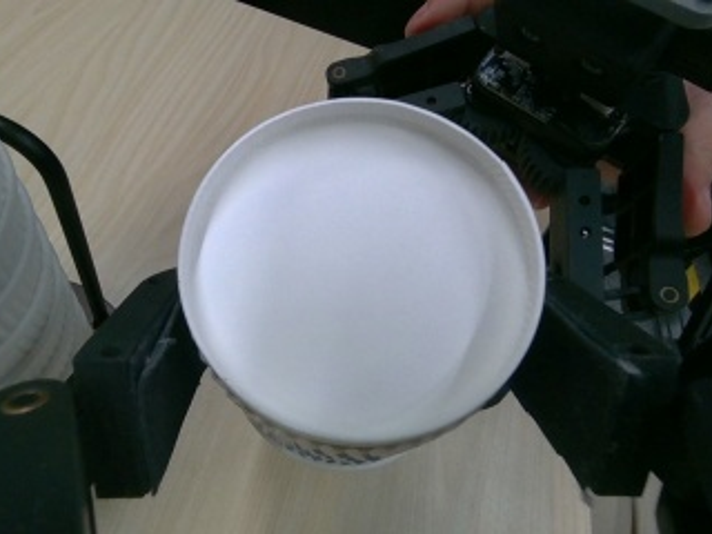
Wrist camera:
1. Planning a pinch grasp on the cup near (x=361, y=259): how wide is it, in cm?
Approximately 5.7 centimeters
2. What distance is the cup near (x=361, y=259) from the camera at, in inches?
Approximately 3.1 inches
